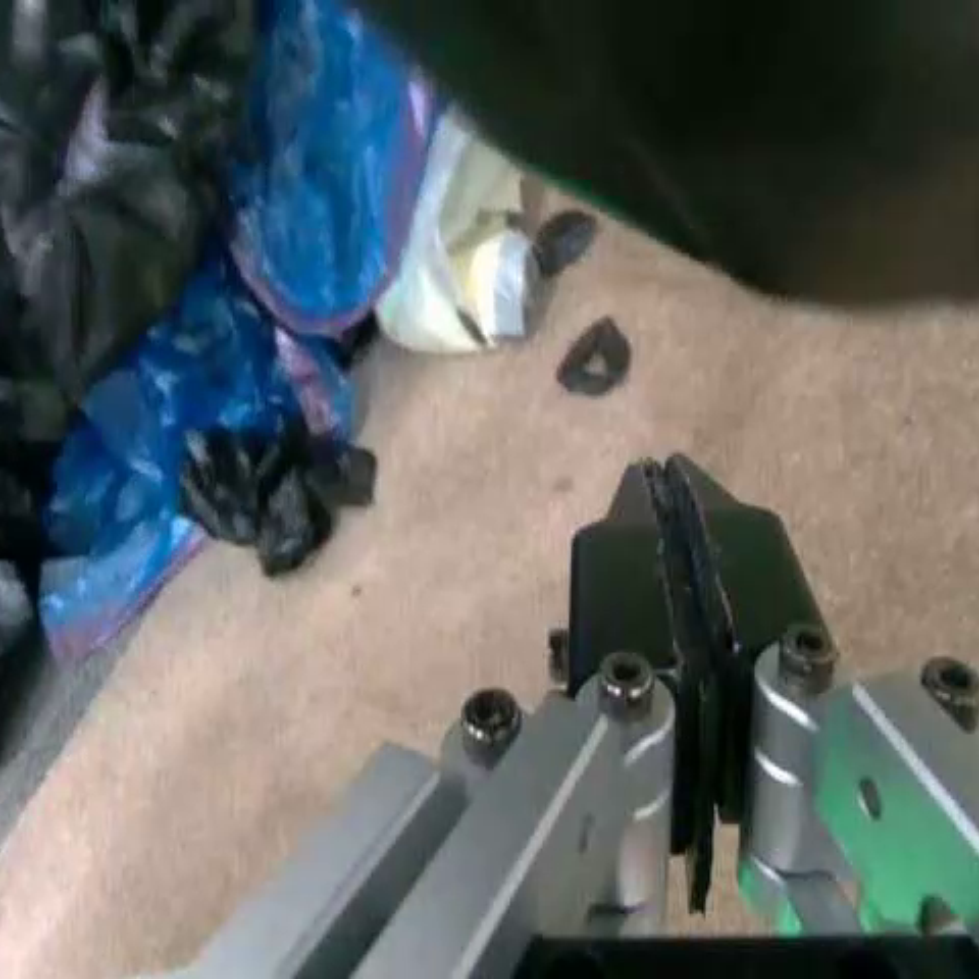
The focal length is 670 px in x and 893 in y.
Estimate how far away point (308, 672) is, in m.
0.505
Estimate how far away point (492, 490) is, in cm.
50.7
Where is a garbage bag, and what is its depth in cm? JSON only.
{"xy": [331, 153], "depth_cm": 52.8}
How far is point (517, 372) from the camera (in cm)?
55.2
